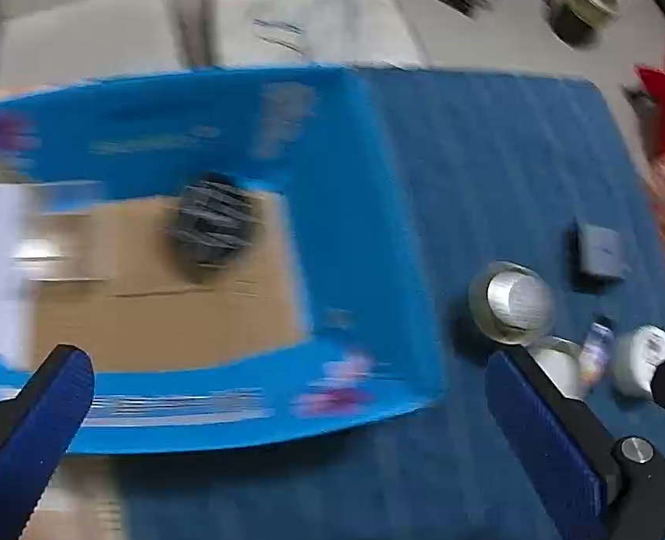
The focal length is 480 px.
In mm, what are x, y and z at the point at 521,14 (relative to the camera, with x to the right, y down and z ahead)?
(780, -979, 1595)

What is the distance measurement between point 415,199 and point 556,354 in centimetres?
19.3

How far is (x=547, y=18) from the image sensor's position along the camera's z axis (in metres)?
1.624

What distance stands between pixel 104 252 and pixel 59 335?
80 mm

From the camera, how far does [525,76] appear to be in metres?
0.508

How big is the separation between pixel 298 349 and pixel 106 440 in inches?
6.33

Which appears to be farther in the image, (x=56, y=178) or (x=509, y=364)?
(x=56, y=178)

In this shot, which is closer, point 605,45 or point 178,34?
point 178,34

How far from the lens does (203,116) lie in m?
0.339

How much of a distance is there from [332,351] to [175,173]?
7.62 inches

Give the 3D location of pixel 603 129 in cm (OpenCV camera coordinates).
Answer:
(34.1, -16.1, 50.7)

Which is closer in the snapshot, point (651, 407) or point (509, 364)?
point (509, 364)

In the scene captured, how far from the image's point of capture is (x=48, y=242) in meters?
0.359

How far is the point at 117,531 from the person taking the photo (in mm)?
307

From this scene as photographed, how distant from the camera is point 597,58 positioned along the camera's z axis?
1602 mm

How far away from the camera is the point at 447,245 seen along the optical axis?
0.424 m

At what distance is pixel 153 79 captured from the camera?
0.303m
